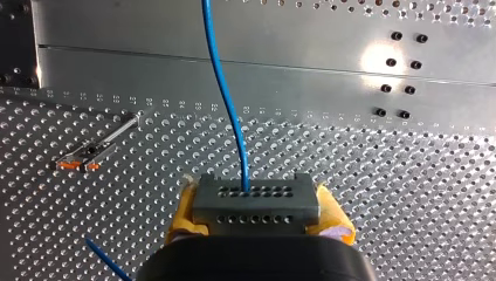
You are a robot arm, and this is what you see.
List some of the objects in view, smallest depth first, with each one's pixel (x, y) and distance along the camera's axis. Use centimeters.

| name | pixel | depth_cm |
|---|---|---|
| black bolt | [395, 35] | 40.7 |
| black bolt | [421, 38] | 40.8 |
| black bolt | [4, 79] | 41.9 |
| black bolt | [379, 111] | 43.6 |
| metal tool | [136, 121] | 43.8 |

